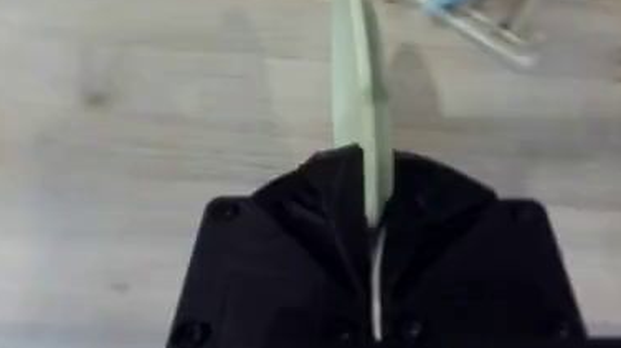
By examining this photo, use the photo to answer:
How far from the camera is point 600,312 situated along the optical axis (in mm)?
410

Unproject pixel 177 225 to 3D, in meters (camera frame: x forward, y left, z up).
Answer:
(0.434, 0.091, -0.035)

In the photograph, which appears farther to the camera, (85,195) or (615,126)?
(85,195)

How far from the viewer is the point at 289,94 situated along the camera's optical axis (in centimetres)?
42.7

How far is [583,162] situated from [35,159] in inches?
15.11

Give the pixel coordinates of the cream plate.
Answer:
(362, 94)

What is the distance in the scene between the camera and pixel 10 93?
1.457ft

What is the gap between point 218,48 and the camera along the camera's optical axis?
1.414 feet

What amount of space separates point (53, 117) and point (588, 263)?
1.271 ft

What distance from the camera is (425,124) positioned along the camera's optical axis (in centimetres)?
41.9

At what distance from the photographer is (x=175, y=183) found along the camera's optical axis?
0.43 metres

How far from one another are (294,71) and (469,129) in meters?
0.13

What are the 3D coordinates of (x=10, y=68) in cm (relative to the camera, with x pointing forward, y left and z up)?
(44.4, 21.1, 7.6)

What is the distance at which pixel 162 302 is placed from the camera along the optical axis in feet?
1.43

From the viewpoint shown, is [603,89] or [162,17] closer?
[603,89]

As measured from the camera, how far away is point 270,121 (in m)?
0.43

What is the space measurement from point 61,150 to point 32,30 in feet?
0.29
